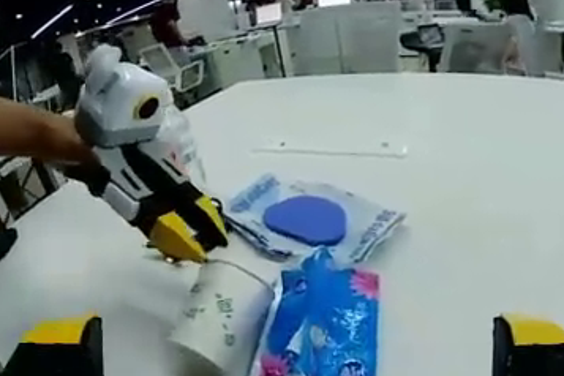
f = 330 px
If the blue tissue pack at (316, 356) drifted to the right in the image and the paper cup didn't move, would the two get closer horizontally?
no
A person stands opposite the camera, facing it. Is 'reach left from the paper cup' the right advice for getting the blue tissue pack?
yes
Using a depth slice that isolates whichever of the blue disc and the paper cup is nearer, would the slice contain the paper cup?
yes
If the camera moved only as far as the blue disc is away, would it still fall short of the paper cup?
no
